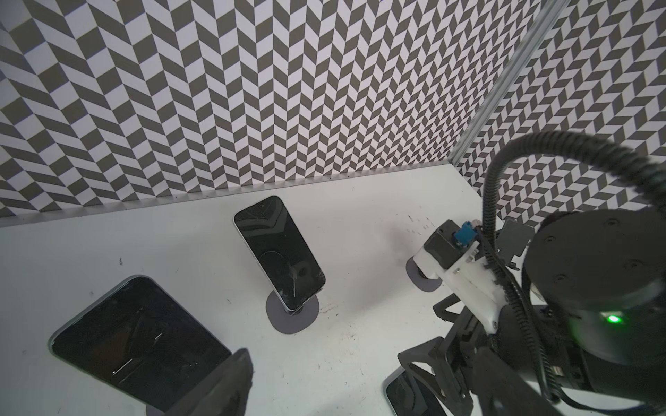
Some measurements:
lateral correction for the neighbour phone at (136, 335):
left
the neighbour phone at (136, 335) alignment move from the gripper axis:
200mm left / 88mm down
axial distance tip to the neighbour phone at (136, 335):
88mm
